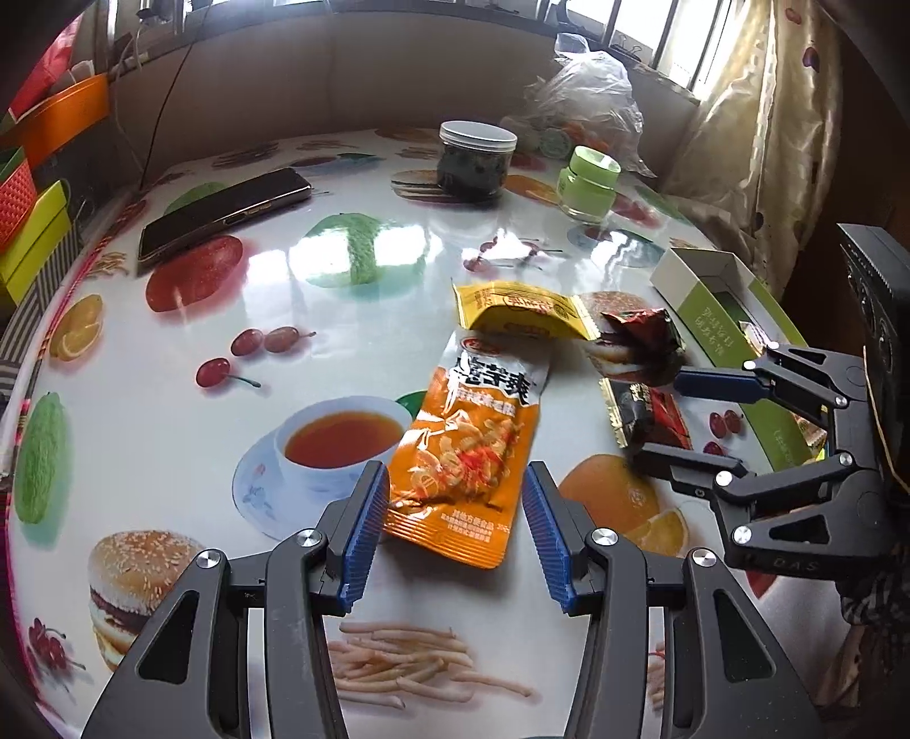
**Question:** Consider the phone seen at (191, 224). Is the white lid seen at (469, 134) to its right or its left in the image?
**Answer:** right

**Question:** Which way along the image's horizontal axis does the phone seen at (191, 224) need to go to meet the yellow packet seen at (497, 306)? Reply with left or right.
**Answer:** right

**Question:** How do I get the yellow packet seen at (497, 306) to the location of the orange pouch seen at (456, 468)? Answer in camera directions: left/right, up/down, forward/back. [cm] Use signs: + is right and down and forward.
**Answer:** [-2.2, +7.2, -3.9]

**Question:** Does the phone seen at (191, 224) appear to the left or to the right of the green jar seen at (586, 186) in the frame?
**Answer:** left

**Question:** From where the camera sits, is the green jar seen at (586, 186) closer or farther than the yellow packet seen at (497, 306)?
**Answer:** farther

**Question:** If the robot picked up the yellow packet seen at (497, 306) and carried it over to the white lid seen at (469, 134), would it move up or down in the image?
**Answer:** up

